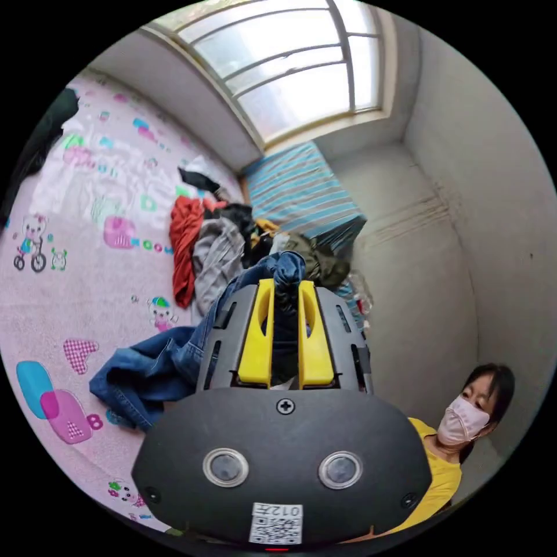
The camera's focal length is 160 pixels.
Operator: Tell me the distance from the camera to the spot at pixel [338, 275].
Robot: The camera is 1.40 metres from the spot at pixel [338, 275].
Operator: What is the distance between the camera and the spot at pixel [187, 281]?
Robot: Maybe 0.58 metres.
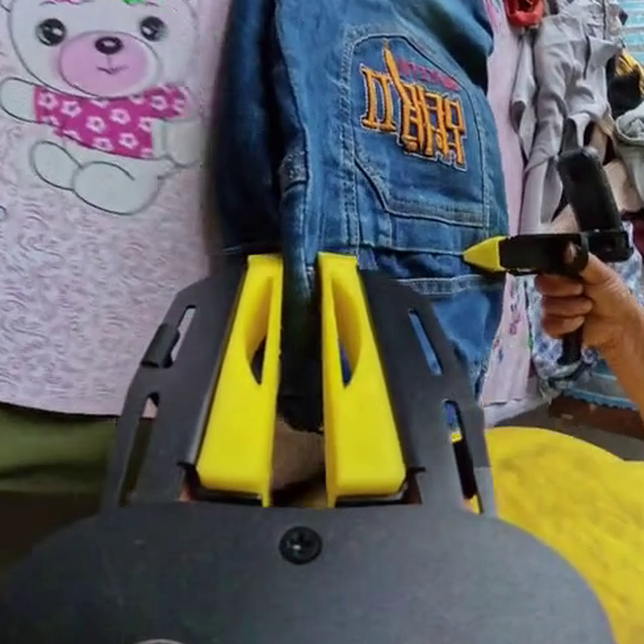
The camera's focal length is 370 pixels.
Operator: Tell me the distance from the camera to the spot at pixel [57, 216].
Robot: The camera is 0.14 metres from the spot at pixel [57, 216].
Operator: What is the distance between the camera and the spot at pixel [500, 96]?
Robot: Maybe 0.47 metres.
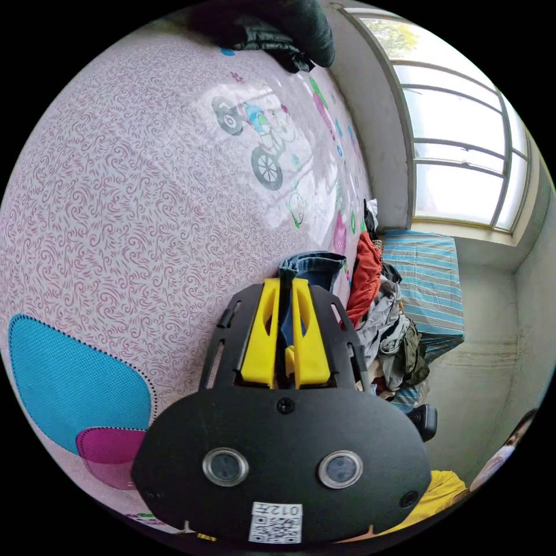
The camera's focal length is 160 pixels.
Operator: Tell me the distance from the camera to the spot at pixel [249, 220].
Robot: The camera is 0.17 metres from the spot at pixel [249, 220].
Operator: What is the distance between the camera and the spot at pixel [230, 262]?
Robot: Maybe 0.15 metres.
